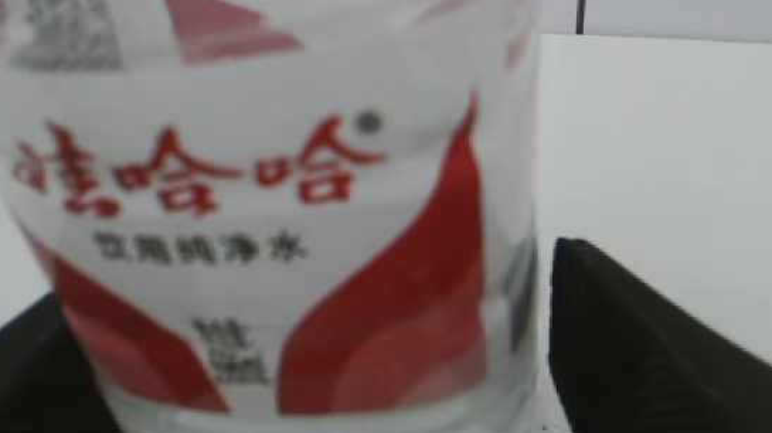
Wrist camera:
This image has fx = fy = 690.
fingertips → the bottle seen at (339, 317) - 5.4 centimetres
